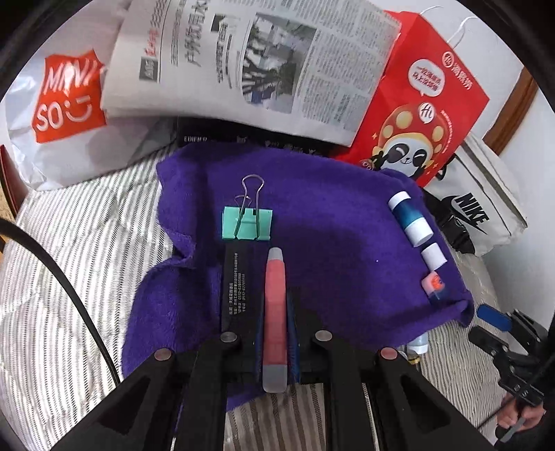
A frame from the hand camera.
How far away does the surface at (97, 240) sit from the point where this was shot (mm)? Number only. 144
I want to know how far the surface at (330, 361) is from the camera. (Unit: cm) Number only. 6.4
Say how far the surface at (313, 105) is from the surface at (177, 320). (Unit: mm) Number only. 228
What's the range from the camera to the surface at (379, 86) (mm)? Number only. 179
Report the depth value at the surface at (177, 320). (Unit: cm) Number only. 10.3
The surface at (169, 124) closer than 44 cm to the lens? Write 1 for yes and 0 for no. 1
